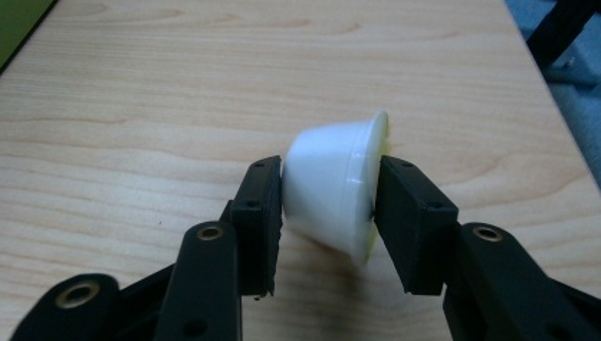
- What is the depth value of the wooden table at (210,84)? Roughly is fine. Answer in a sentence.
- Along the camera's viewing axis, the wooden table at (210,84) is 171 millimeters out.
- distance the wooden table at (210,84) and the small white capsule cup at (332,186)
Roughly is fine. Answer in a sentence.
- The direct distance between the wooden table at (210,84) and the small white capsule cup at (332,186) works out to 113 millimeters.
- How much distance separates the camera from point (450,48)? Roughly is fine. Answer in a sentence.
- Relative to the camera, point (450,48) sits at a depth of 195 millimeters.
- What's the range from the camera to the small white capsule cup at (332,186)? Roughly is fine. Answer in a sentence.
- The small white capsule cup at (332,186) lies at roughly 89 millimeters from the camera.
- distance camera point (255,32)
Roughly is fine. Tell me briefly.
- The z-distance from the camera to point (255,32) is 196 millimeters.
